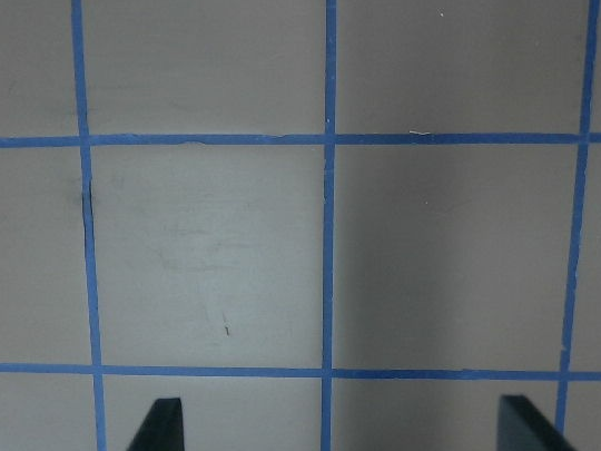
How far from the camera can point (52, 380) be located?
54.1 cm

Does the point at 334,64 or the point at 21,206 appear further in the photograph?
the point at 21,206

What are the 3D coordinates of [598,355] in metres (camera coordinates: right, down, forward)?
(0.299, 0.131, 0.517)

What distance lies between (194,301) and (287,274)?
3.91 inches

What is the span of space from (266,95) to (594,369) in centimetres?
42.6

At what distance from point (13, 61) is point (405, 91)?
14.83 inches

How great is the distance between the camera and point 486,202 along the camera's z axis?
1.633 ft

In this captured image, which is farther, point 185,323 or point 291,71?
point 185,323

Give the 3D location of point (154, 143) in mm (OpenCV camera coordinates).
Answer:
(-142, -80, 500)

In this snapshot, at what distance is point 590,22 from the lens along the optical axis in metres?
0.470

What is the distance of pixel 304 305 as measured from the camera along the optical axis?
520mm

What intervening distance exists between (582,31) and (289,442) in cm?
49.4

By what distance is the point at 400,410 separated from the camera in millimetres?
534

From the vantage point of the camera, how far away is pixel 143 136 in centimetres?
49.9

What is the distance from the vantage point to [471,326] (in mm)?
517

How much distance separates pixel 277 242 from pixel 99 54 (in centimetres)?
24.8

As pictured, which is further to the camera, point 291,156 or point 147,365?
point 147,365

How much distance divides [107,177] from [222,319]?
0.181m

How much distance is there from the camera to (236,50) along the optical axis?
48.4cm

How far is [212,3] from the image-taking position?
1.569ft

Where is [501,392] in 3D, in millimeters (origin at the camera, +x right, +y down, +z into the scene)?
(205, 170, 527)
